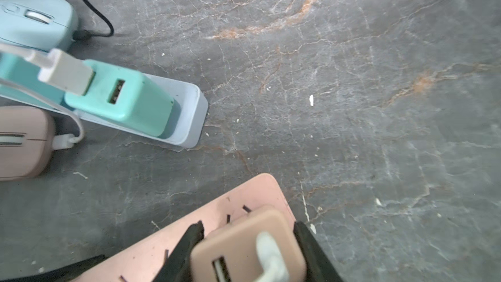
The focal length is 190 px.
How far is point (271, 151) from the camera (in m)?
0.152
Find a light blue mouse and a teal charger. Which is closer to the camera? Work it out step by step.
Light blue mouse: at (30, 19), depth ≈ 17.9 cm
Teal charger: at (122, 98), depth ≈ 9.5 cm
Comparison: 9.5 < 17.9
Closer to the camera: teal charger
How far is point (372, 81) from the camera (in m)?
0.156
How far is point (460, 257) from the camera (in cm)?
12.2
